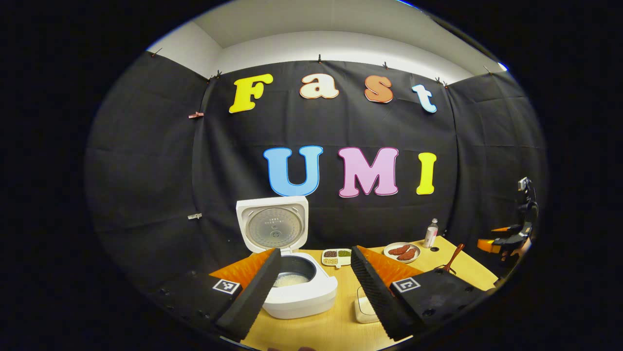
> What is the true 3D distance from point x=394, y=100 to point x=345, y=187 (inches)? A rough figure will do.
29 inches.
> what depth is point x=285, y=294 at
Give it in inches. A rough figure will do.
11 inches.
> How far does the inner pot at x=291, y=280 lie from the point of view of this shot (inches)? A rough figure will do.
19 inches.
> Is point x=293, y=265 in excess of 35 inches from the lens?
No.
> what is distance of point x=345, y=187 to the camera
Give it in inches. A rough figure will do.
34 inches.
